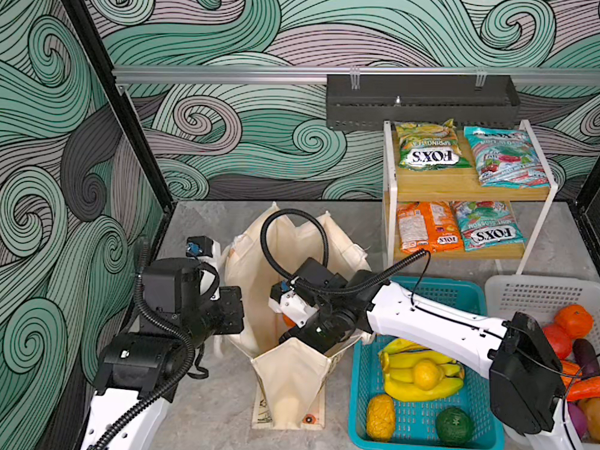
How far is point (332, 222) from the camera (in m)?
0.813
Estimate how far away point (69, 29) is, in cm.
86.1
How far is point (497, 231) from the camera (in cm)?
91.9
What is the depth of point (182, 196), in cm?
127.0
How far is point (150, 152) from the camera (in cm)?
113.0
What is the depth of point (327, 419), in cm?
85.6
